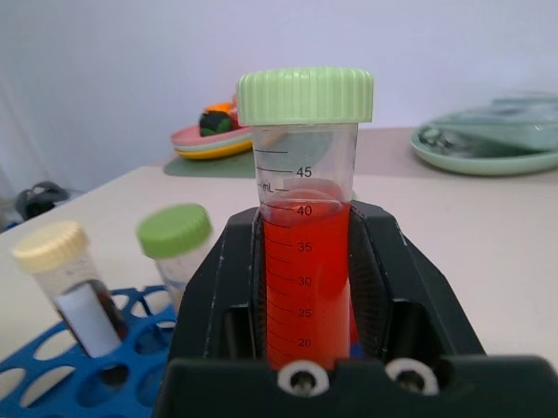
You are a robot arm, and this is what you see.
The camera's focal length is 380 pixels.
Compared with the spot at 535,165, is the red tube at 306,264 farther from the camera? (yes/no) No
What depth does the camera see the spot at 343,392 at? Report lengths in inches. That's 2.1 in.
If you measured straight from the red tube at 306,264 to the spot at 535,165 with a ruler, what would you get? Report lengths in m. Around 0.375 m.
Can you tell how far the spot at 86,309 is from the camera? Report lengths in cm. Maybe 18.9 cm.
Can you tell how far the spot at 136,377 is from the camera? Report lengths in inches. 7.1 in or so.
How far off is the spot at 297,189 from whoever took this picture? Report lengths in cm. Around 8.8 cm.
